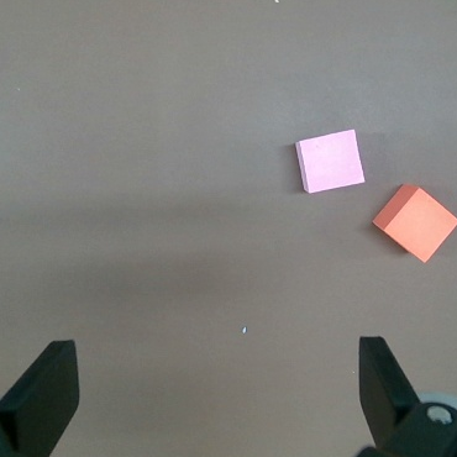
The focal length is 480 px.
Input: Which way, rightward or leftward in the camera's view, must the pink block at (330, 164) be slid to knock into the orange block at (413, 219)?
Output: rightward
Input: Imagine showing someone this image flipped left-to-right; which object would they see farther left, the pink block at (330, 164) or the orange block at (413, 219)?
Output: the orange block
